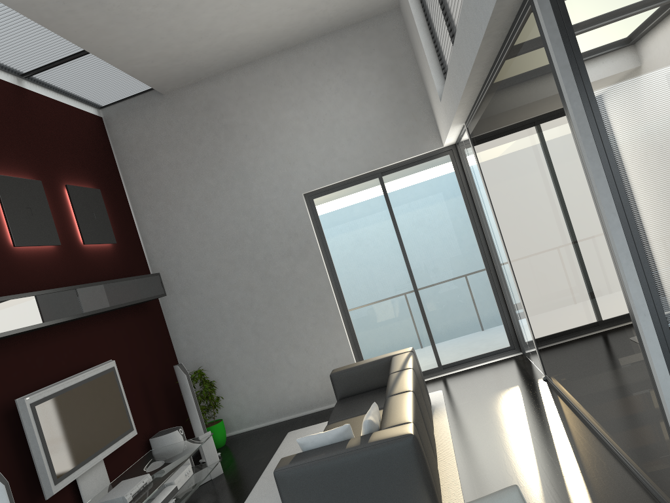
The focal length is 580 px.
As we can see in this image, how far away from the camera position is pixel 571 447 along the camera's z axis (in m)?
4.14

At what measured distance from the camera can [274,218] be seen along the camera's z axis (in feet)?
24.3

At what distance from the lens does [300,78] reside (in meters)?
7.32

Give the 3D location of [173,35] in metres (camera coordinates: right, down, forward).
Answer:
(-1.67, -2.24, 6.01)

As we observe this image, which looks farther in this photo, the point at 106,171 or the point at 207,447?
the point at 106,171

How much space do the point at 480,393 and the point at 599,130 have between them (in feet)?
13.2

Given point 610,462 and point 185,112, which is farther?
point 185,112

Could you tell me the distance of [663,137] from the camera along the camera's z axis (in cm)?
254

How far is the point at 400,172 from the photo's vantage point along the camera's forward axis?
732 centimetres

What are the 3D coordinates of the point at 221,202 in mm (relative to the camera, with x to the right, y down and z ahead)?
(-1469, -639, 7507)

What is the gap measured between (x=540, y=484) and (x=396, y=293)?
3.77 m

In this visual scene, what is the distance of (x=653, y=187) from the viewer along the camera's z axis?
8.37 feet

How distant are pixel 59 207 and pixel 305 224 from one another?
2825 mm

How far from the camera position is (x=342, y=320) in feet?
24.2

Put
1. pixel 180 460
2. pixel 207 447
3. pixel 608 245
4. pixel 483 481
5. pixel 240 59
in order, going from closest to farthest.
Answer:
1. pixel 608 245
2. pixel 483 481
3. pixel 180 460
4. pixel 207 447
5. pixel 240 59

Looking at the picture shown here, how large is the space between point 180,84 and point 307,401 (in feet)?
14.3

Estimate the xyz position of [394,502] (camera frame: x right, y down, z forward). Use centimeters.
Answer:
(36, 149, 345)

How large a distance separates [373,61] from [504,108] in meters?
3.64

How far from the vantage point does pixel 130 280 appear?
6.45 m

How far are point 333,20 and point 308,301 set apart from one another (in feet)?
11.3

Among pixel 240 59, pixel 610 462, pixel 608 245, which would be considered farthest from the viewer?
pixel 240 59

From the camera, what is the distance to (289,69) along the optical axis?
7.34 m

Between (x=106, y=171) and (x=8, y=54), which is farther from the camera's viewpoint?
(x=106, y=171)
